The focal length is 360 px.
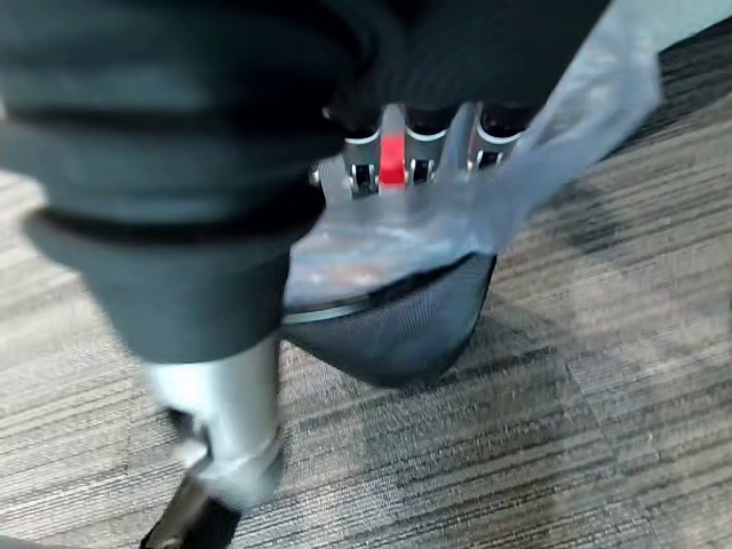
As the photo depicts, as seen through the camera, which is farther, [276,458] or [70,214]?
[276,458]

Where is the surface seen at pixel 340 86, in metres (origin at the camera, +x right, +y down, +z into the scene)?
(-0.002, -0.035, 0.062)

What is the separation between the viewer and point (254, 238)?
69 millimetres

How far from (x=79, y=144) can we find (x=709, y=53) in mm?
741

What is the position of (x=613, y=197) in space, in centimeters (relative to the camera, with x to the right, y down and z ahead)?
(29.3, -10.3, 40.2)

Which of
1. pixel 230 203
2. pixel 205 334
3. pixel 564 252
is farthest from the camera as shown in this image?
pixel 564 252

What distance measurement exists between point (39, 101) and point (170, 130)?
1.18 inches

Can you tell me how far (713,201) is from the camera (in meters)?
0.382

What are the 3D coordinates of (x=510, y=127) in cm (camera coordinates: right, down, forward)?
(5.8, -5.8, 13.0)

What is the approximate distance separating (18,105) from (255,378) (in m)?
0.095

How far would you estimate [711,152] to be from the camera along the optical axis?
0.410 metres

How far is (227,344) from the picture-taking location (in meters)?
0.107

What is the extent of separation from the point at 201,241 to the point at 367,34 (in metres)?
0.047

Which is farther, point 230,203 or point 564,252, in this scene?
point 564,252

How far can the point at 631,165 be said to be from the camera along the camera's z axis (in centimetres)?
41.8

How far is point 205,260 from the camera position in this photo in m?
0.076

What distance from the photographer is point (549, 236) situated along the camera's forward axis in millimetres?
390

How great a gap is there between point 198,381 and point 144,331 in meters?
0.027

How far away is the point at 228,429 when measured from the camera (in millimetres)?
138

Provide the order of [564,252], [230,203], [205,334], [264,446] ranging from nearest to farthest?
[230,203] < [205,334] < [264,446] < [564,252]

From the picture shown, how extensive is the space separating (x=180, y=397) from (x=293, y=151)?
100mm

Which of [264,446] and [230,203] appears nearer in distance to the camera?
[230,203]

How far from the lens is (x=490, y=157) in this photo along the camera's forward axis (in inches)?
6.01
